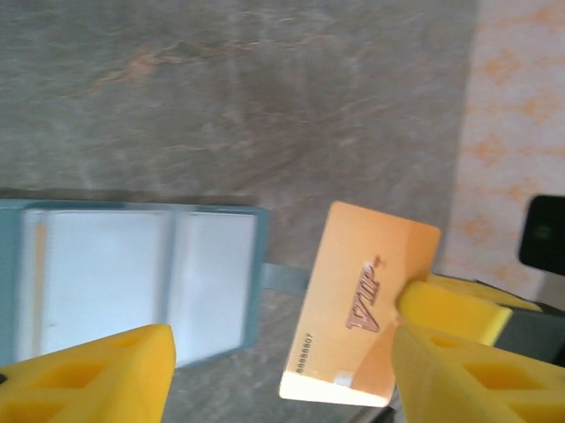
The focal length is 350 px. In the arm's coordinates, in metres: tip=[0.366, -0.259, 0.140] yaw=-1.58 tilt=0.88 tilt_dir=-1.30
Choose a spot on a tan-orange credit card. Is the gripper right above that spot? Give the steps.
Tan-orange credit card: pixel (373, 251)
Spot straight below the gripper: (102, 250)
Error right in the image ≈ 0.067 m
Error up in the image ≈ 0.005 m
Image right, in the arm's axes = (cos(yaw), sin(yaw)) = (cos(-1.58), sin(-1.58)) = (-0.009, -1.000)
Image up, in the arm's axes = (-sin(yaw), cos(yaw)) = (1.000, -0.009)
Move = error right × image right + error up × image up = 0.067 × (-0.009, -1.000) + 0.005 × (1.000, -0.009) = (0.004, -0.067) m
New position = tip + move = (0.366, -0.259) + (0.004, -0.067) = (0.370, -0.326) m
Length of the move = √(0.004² + (-0.067)²) = 0.067 m
Lined up (within 0.02 m)? 0.067 ≥ 0.02, so no
